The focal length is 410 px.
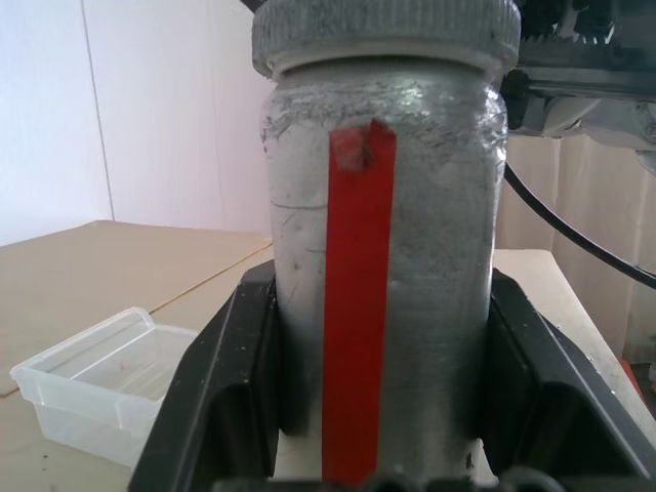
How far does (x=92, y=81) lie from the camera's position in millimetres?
738

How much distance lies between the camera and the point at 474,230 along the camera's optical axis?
0.062 metres

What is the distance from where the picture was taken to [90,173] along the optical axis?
0.755 meters

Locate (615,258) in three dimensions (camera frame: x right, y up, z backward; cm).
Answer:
(16.1, -0.6, -22.2)

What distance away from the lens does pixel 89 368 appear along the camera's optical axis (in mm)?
247

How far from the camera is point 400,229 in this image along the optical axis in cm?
5.9

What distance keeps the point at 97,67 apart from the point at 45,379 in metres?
0.736

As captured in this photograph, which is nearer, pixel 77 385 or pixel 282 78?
pixel 282 78

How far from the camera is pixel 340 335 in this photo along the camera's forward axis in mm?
62

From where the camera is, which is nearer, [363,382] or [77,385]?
[363,382]

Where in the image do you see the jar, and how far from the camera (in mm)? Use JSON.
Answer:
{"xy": [382, 277], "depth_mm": 60}

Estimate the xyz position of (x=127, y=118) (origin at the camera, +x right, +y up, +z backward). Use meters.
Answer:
(-0.405, 0.265, -0.811)

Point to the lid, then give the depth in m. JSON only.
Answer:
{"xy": [386, 34], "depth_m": 0.055}

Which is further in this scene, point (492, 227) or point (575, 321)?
point (575, 321)

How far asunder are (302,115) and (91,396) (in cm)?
19.0

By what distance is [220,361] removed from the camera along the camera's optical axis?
61 mm

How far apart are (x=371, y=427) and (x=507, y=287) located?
0.036m

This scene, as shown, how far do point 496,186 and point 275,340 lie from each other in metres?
0.045

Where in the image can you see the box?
[97, 381]

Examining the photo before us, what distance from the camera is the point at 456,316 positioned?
64 millimetres
